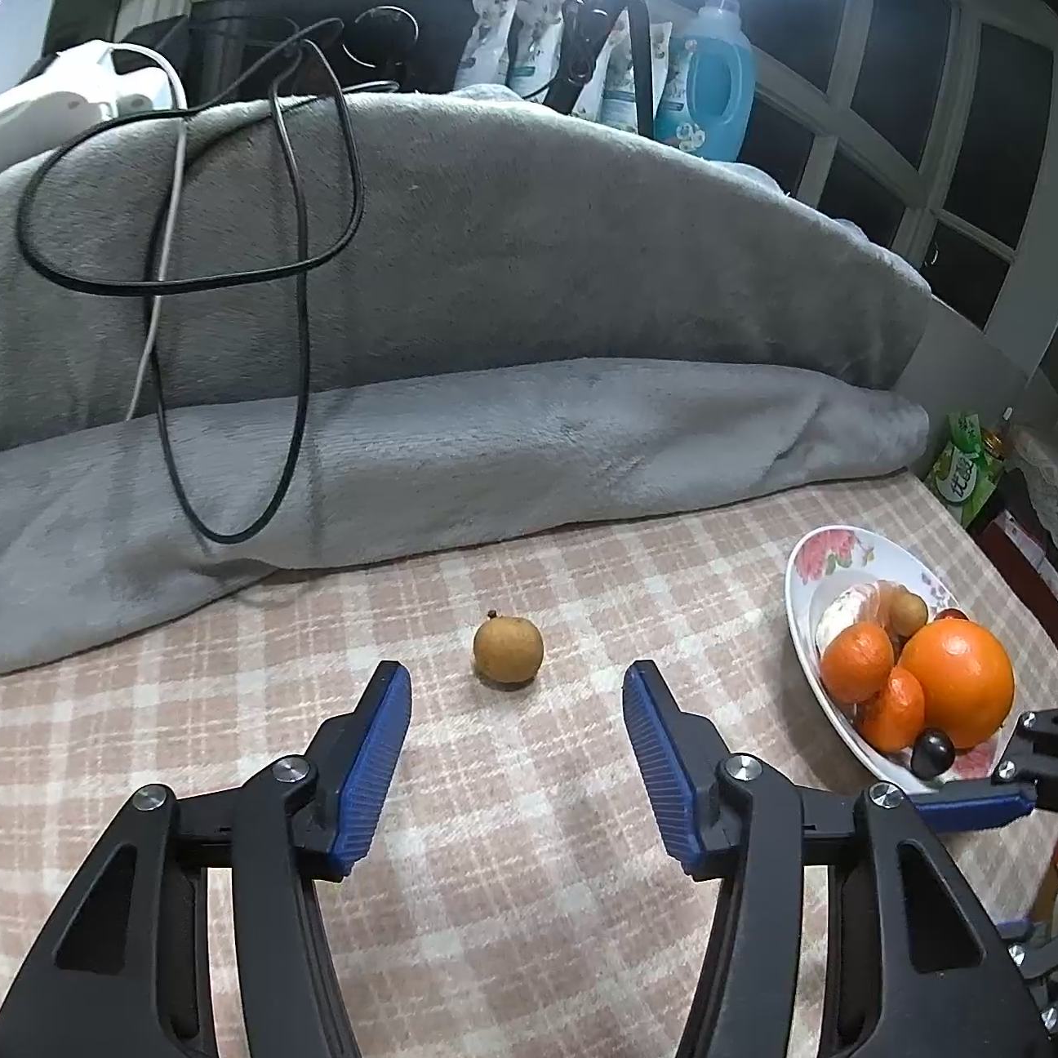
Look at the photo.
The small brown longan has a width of 2.8 cm.
